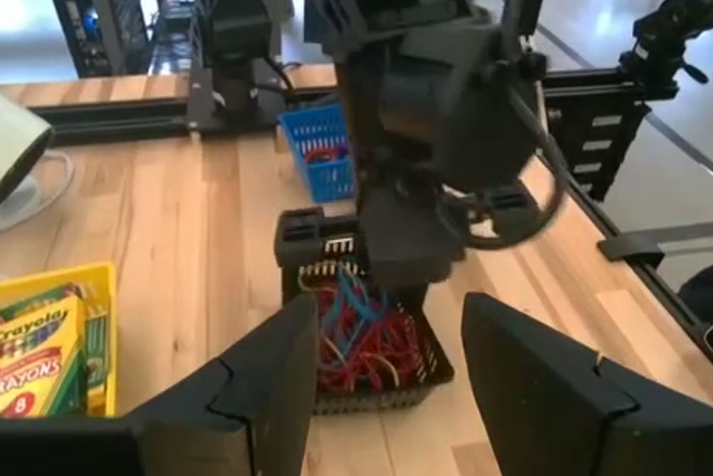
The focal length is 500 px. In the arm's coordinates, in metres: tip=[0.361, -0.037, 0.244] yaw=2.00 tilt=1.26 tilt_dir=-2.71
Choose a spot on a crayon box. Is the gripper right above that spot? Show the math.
Crayon box: pixel (25, 351)
Where the gripper would land: below the image
Offset right in the image ≈ -0.240 m
Offset up in the image ≈ 0.146 m
Image right, in the arm's axes = (cos(yaw), sin(yaw)) = (cos(2.00), sin(2.00)) = (-0.416, 0.909)
Image up, in the arm's axes = (-sin(yaw), cos(yaw)) = (-0.909, -0.416)
Move = offset right × image right + offset up × image up = -0.240 × (-0.416, 0.909) + 0.146 × (-0.909, -0.416) = (-0.033, -0.279) m
New position = tip + move = (0.361, -0.037) + (-0.033, -0.279) = (0.328, -0.316) m
Distance to move = √((-0.033)² + (-0.279)²) = 0.281 m
Lined up (within 0.02 m)? 0.281 ≥ 0.02, so no
